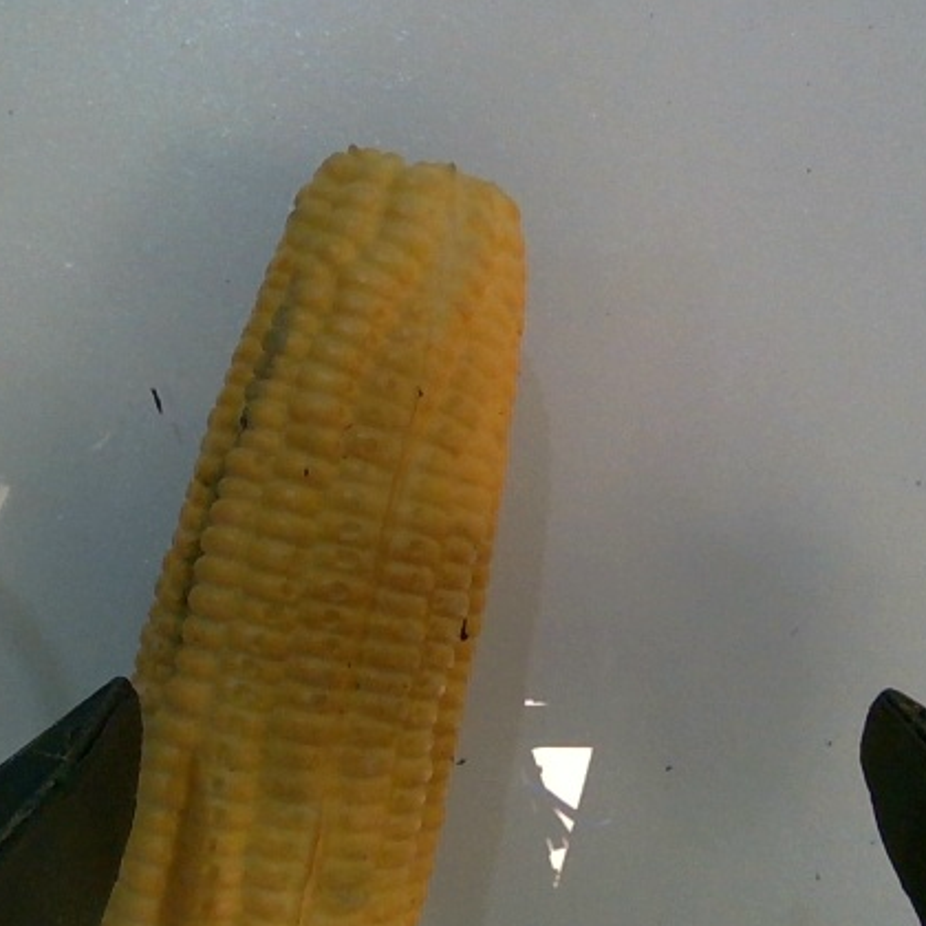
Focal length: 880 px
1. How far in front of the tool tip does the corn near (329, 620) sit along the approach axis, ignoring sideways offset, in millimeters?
19 millimeters ahead.
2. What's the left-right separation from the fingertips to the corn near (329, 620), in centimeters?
Estimate: 2.1 centimeters left.
